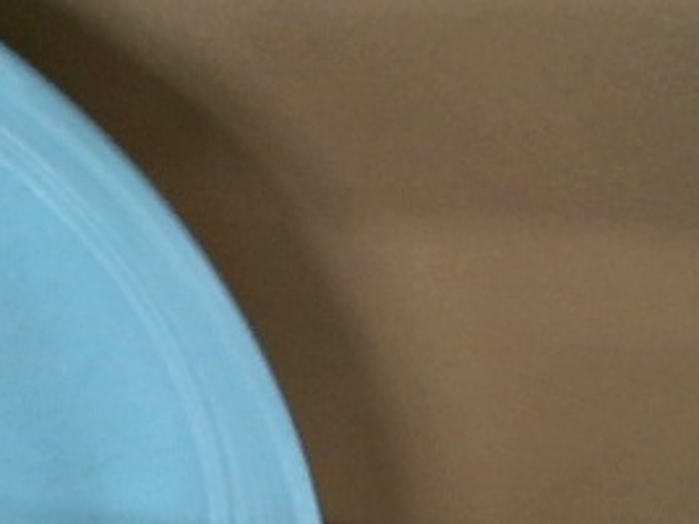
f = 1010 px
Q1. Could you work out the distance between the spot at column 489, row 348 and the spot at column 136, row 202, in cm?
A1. 5.7

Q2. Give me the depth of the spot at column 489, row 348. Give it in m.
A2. 0.149

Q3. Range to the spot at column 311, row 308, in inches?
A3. 5.9

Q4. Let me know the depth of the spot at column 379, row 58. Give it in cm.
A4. 13.8

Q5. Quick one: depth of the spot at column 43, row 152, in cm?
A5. 13.4

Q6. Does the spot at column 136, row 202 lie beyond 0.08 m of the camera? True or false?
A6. true

